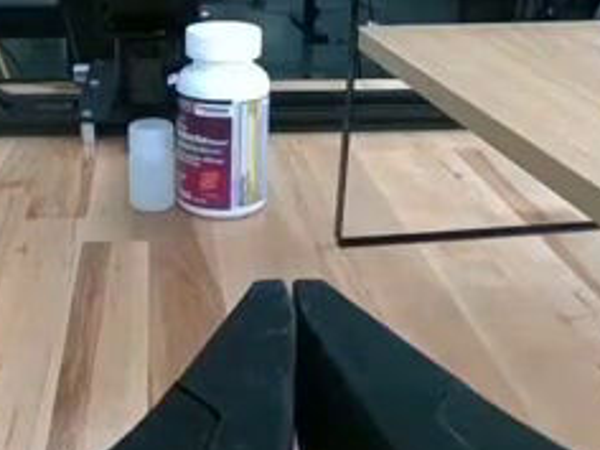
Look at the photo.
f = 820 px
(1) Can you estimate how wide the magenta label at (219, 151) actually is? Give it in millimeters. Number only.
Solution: 61
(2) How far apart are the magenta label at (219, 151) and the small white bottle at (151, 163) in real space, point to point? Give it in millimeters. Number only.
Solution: 54
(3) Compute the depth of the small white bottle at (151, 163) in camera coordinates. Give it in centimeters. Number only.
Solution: 59.0
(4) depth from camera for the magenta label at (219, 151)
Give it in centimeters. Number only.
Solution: 56.9
